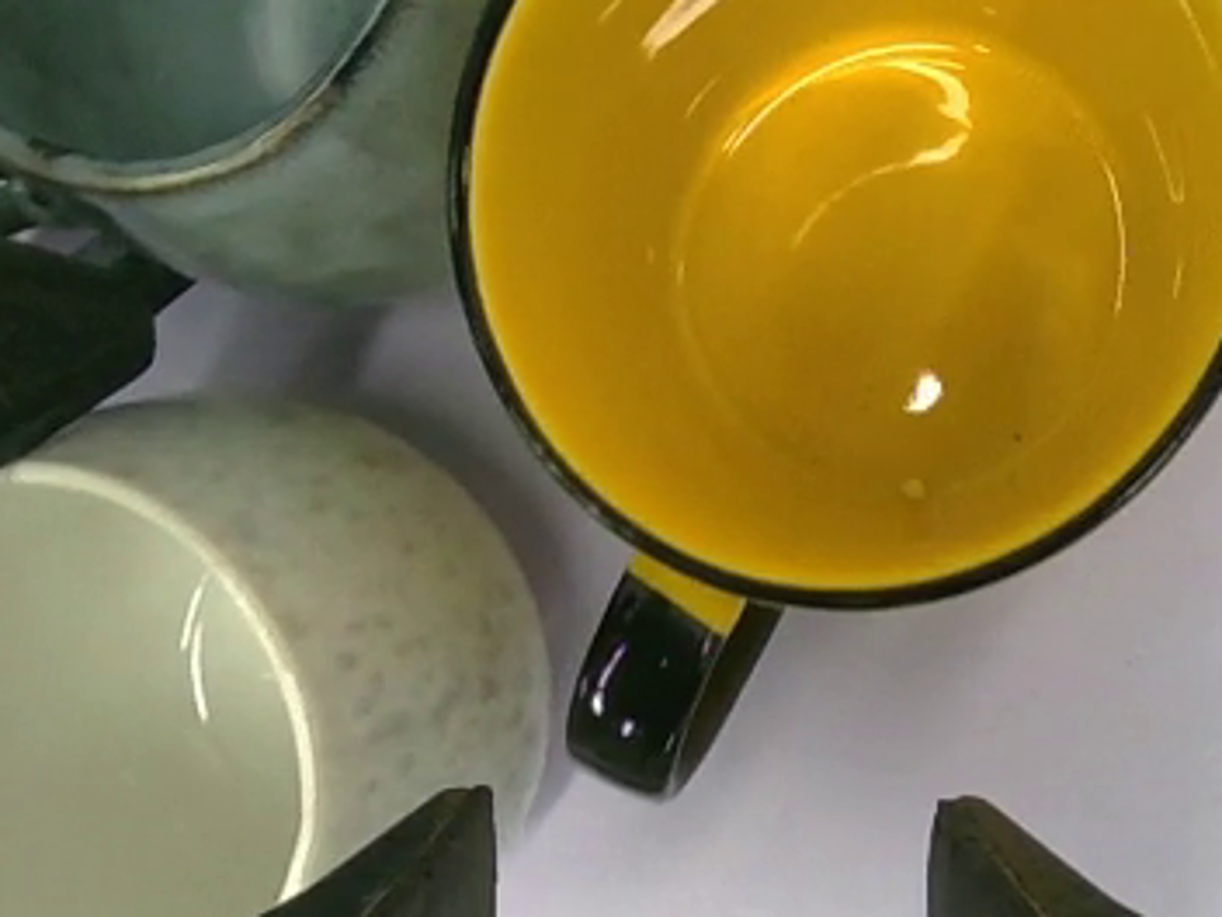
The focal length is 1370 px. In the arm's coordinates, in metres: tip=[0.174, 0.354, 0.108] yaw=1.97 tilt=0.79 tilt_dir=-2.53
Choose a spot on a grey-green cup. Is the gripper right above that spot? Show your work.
Grey-green cup: at (185, 22)
Where the gripper would land: (825, 705)
Gap right in the image ≈ -0.102 m
Gap up in the image ≈ 0.114 m
Image right, in the arm's axes = (cos(yaw), sin(yaw)) = (cos(1.97), sin(1.97)) = (-0.389, 0.921)
Image up, in the arm's axes = (-sin(yaw), cos(yaw)) = (-0.921, -0.389)
Move = gap right * image right + gap up * image up = -0.102 * (-0.389, 0.921) + 0.114 * (-0.921, -0.389) = (-0.065, -0.138) m
Target = tip + move = (0.174, 0.354) + (-0.065, -0.138) = (0.109, 0.216) m
Length of the move = sqrt((-0.065)^2 + (-0.138)^2) = 0.153 m
Lined up (within 0.02 m)? 0.153 >= 0.02, so no
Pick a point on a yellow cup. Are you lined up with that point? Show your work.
Yellow cup: at (873, 140)
Where the gripper would land: (825, 705)
Gap right in the image ≈ 0.009 m
Gap up in the image ≈ 0.093 m
Image right, in the arm's axes = (cos(yaw), sin(yaw)) = (cos(1.97), sin(1.97)) = (-0.389, 0.921)
Image up, in the arm's axes = (-sin(yaw), cos(yaw)) = (-0.921, -0.389)
Move = gap right * image right + gap up * image up = 0.009 * (-0.389, 0.921) + 0.093 * (-0.921, -0.389) = (-0.089, -0.028) m
Target = tip + move = (0.174, 0.354) + (-0.089, -0.028) = (0.085, 0.326) m
Length of the move = sqrt((-0.089)^2 + (-0.028)^2) = 0.093 m
Lined up (within 0.02 m)? 0.093 >= 0.02, so no
